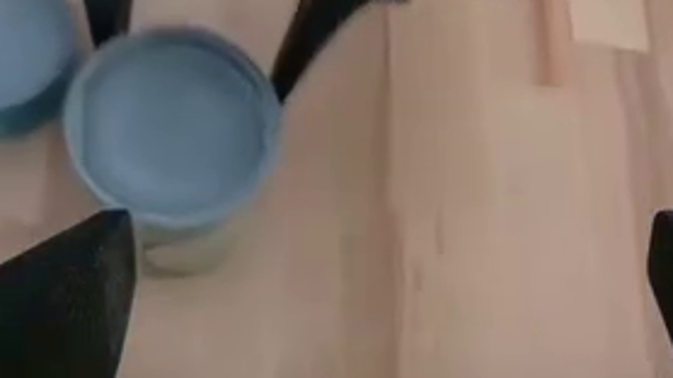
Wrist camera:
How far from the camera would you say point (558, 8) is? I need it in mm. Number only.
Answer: 381
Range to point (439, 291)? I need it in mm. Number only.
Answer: 326
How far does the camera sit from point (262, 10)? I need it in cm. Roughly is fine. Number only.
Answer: 35
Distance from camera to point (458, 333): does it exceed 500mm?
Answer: No.
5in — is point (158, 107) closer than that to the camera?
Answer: No.
